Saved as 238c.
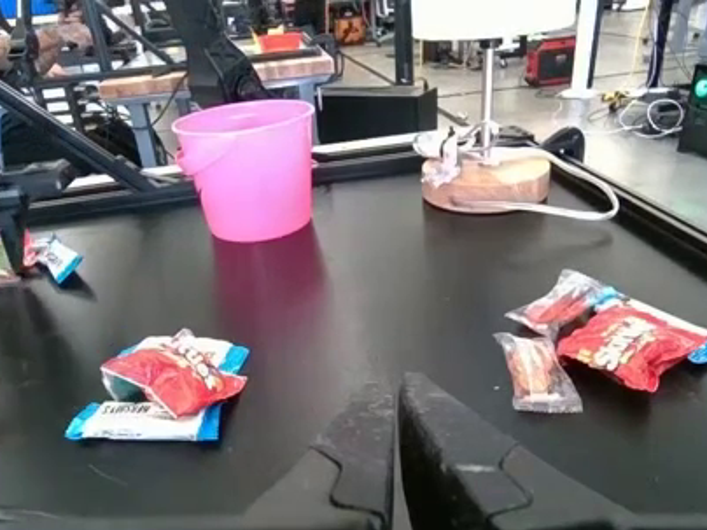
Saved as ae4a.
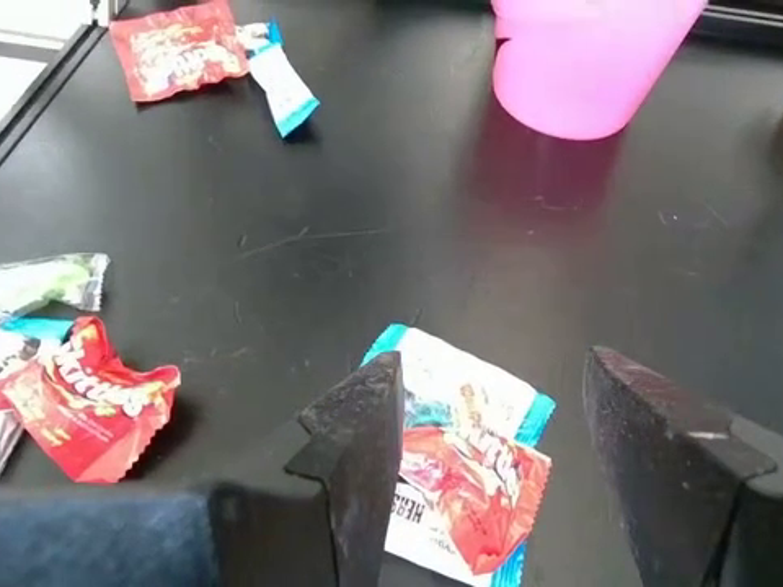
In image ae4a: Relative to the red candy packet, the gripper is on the right.
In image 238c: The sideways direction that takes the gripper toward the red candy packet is left.
